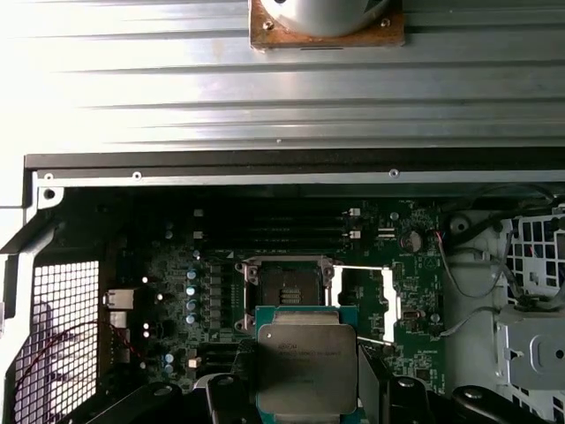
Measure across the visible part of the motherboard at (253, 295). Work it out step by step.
Real size ≈ 27.8 cm
Edges: (146, 295), (442, 295)
Size in pixels = 442 − 146 = 296 px
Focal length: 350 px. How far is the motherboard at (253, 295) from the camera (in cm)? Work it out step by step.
Distance from the camera = focal length × real size ÷ size in pixels = 350 × 27.8 ÷ 296 = 32.9 cm
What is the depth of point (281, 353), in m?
0.149
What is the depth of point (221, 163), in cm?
18.8
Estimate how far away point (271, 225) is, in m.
0.332
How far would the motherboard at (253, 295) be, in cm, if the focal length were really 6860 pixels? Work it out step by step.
Distance from the camera = focal length × real size ÷ size in pixels = 6860 × 27.8 ÷ 296 = 644.3 cm
